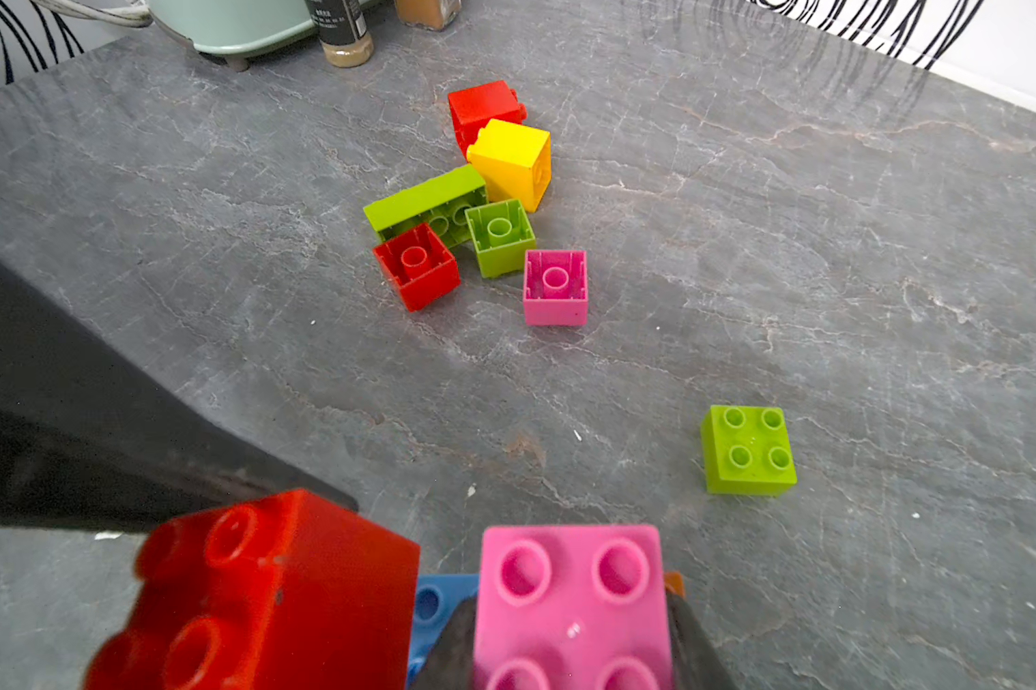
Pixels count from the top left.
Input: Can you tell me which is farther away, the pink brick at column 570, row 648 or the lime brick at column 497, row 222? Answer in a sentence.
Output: Between the lime brick at column 497, row 222 and the pink brick at column 570, row 648, the one that lies farther from the camera is the lime brick.
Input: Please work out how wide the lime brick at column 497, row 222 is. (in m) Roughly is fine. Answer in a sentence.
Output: To grasp the lime brick at column 497, row 222, the gripper must open about 0.03 metres.
